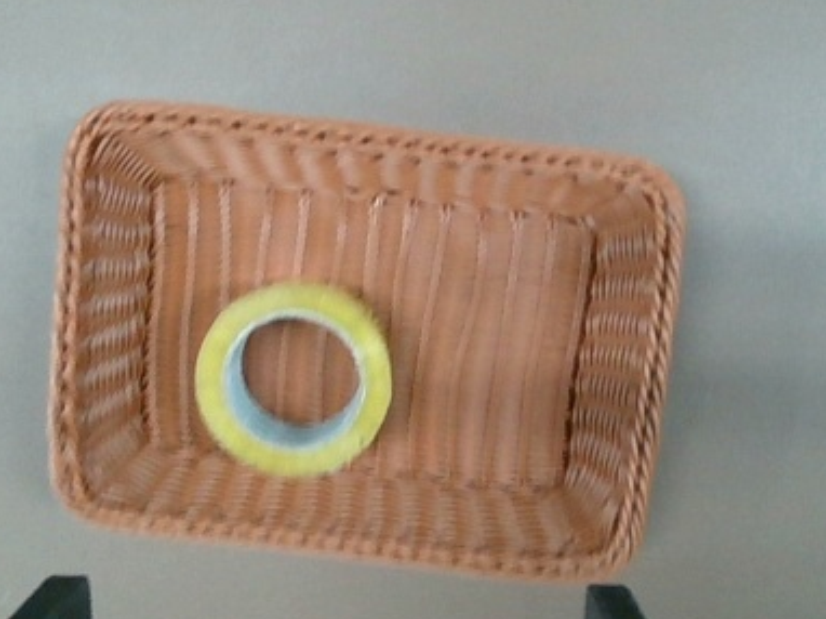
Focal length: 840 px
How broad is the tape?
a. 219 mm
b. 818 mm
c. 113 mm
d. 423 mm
c
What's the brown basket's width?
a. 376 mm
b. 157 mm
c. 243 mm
c
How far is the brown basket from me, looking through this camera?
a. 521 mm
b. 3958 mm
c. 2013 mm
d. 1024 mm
a
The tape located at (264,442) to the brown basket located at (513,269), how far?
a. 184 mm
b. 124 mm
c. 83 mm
a
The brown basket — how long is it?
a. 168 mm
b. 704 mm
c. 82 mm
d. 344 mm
d
